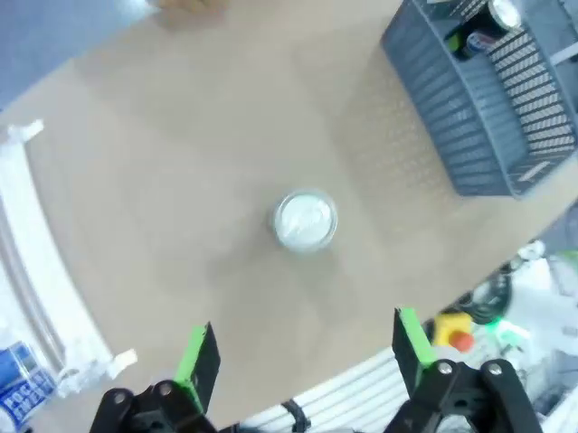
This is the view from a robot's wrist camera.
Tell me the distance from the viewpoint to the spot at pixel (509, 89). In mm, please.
466 millimeters.

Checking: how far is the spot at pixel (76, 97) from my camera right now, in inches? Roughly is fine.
15 inches.

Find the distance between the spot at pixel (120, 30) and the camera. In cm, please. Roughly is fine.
39 centimeters.

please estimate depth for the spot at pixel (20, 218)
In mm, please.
362 millimeters.

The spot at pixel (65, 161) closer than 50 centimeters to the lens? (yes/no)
Yes.

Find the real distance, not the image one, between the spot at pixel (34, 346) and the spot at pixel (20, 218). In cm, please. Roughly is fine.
19 centimeters.

